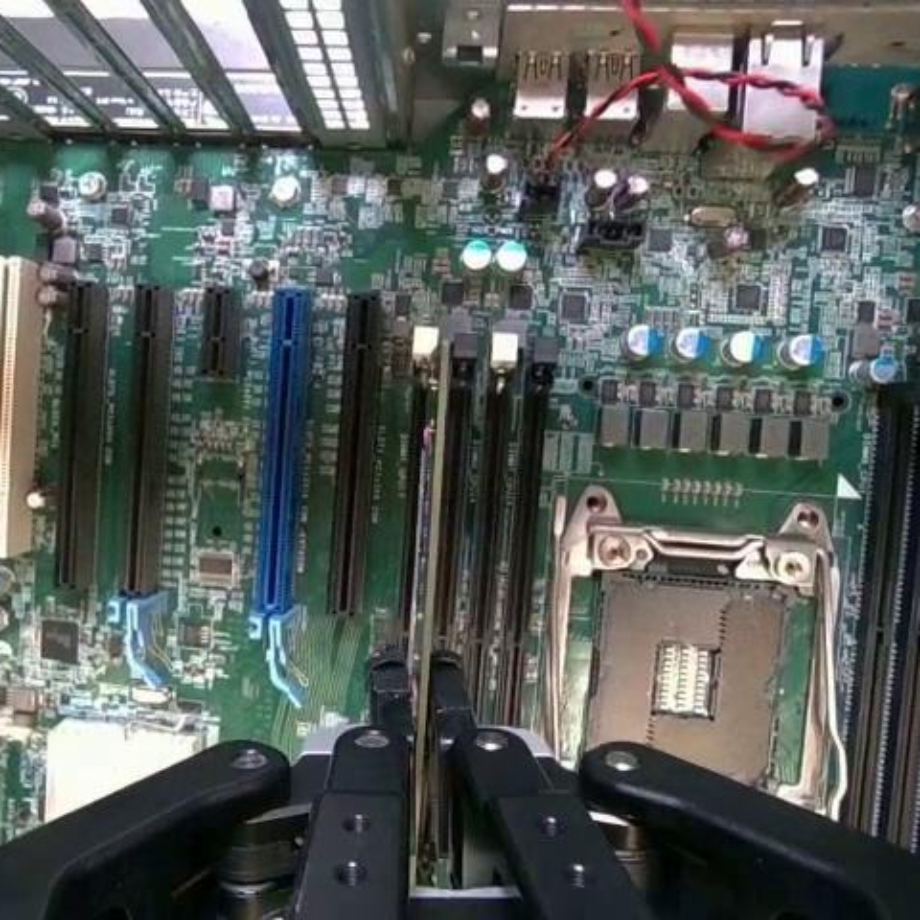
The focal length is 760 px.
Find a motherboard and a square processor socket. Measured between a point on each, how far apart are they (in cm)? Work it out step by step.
Motherboard: at (211, 489), depth ~ 22.3 cm
Square processor socket: at (700, 652), depth ~ 20.7 cm
Difference across the image ~ 14.5 cm
Depth difference = 22.3 - 20.7 = 1.6 cm
Distance = sqrt(difference across the image**2 + depth difference**2) = sqrt(14.5**2 + 1.6**2) = 14.6 cm
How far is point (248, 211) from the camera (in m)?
0.219
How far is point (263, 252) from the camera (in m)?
0.219
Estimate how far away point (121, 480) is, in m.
0.224
